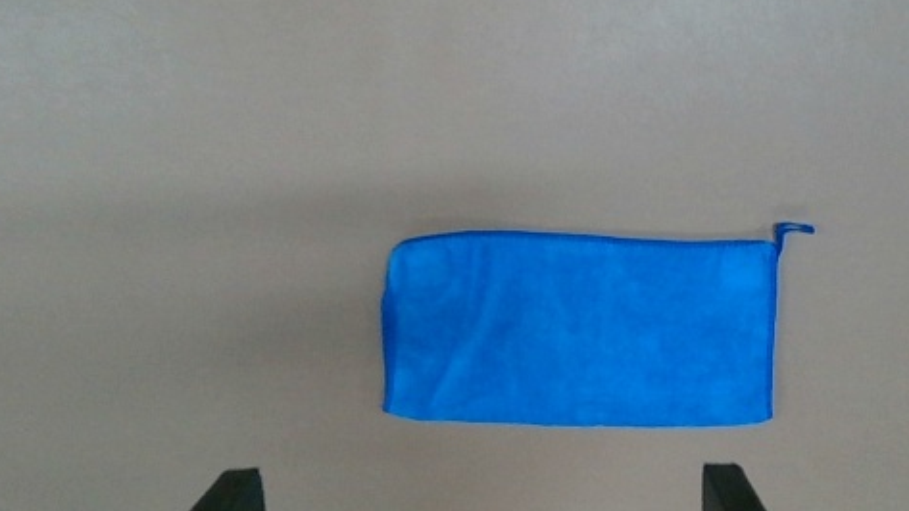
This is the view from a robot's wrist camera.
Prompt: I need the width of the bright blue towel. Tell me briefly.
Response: Just about 15.0 centimetres.

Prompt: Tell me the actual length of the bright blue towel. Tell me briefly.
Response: I'd put the bright blue towel at 29.7 centimetres.

